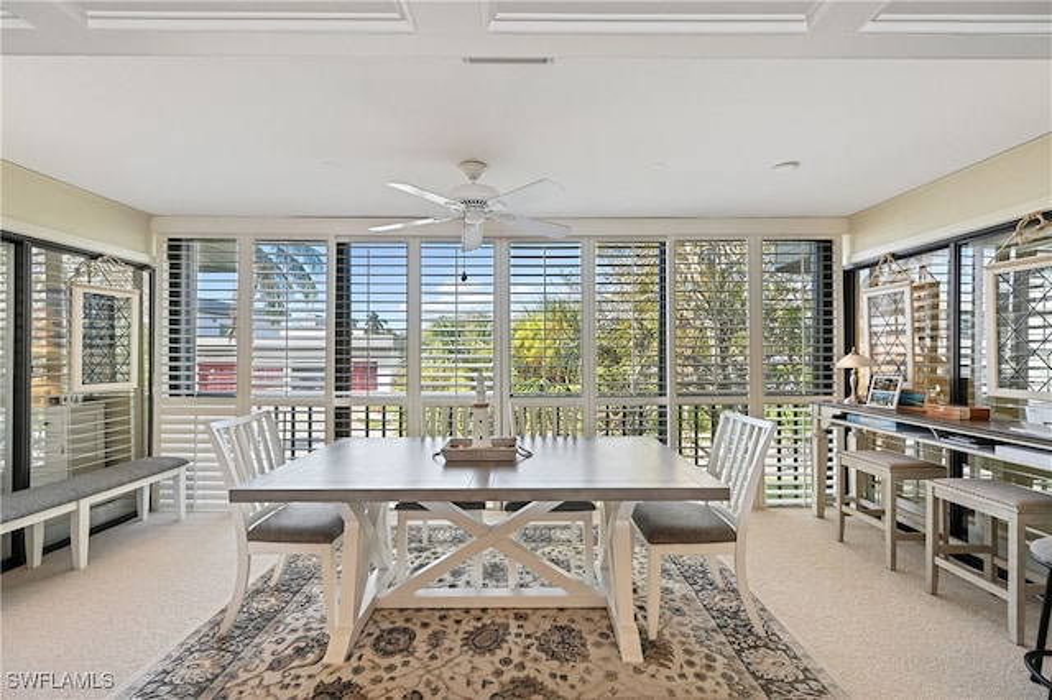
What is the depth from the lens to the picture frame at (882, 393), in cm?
359.2
